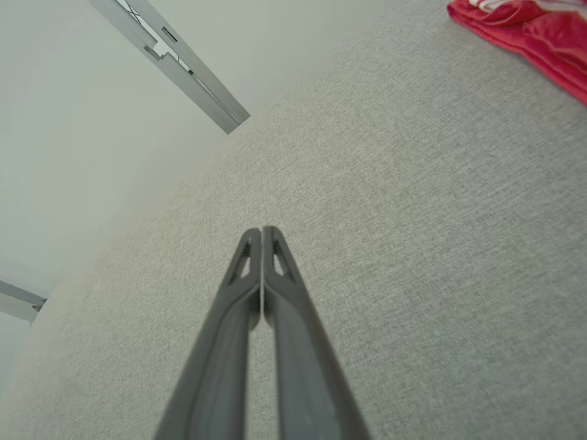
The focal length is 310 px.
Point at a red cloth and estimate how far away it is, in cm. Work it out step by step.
Position in the image: (552, 37)
Edge pixels: (542, 71), (570, 11)
Size in the image = √((570 − 542)² + (71 − 11)²) = 66 px
True size ≈ 3.6 cm
Depth = focal length × true size / size in the image = 310 × 3.6 / 66 = 16.9 cm
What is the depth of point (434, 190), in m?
0.179
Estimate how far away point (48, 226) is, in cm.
94.1
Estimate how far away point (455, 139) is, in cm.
18.7
